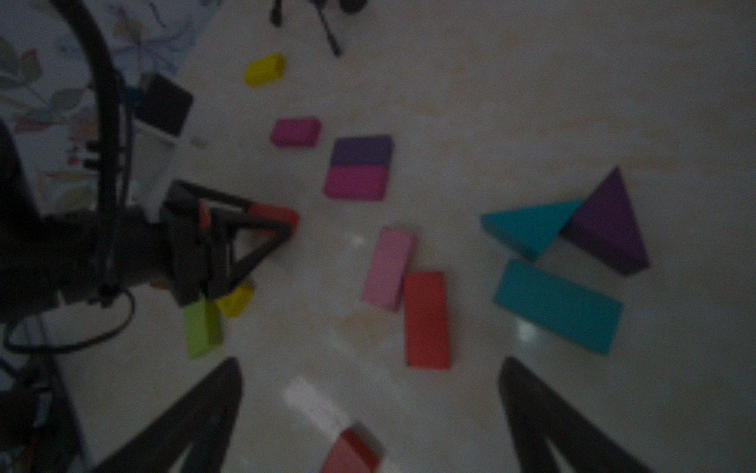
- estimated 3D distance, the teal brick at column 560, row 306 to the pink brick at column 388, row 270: 11.3 centimeters.
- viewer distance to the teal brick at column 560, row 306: 15.9 centimeters.
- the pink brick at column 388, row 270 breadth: 2.9 centimeters.
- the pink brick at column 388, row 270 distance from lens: 21.0 centimeters.
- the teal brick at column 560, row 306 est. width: 3.0 centimeters.
